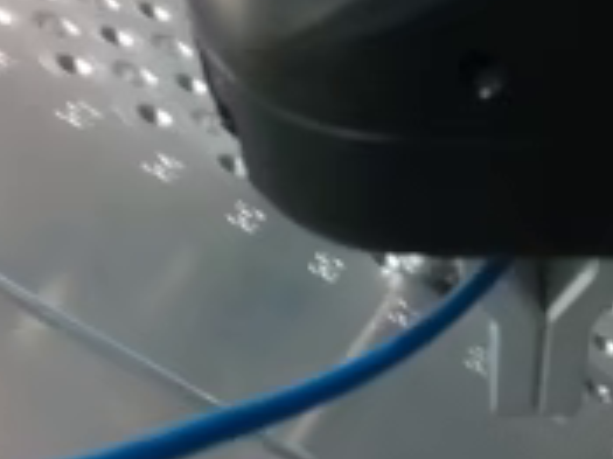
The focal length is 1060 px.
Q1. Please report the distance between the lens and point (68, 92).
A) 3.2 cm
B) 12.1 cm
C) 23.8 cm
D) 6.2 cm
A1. C

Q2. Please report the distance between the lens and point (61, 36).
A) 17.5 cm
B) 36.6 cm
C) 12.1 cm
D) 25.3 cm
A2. D

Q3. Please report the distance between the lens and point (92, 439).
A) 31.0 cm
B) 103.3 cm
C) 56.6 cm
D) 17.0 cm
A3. D

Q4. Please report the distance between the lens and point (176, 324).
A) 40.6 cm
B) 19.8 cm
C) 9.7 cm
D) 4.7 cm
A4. B

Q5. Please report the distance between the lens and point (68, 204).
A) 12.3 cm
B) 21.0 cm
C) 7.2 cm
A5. B

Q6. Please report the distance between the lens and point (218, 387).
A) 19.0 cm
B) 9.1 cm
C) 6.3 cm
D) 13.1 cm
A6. A

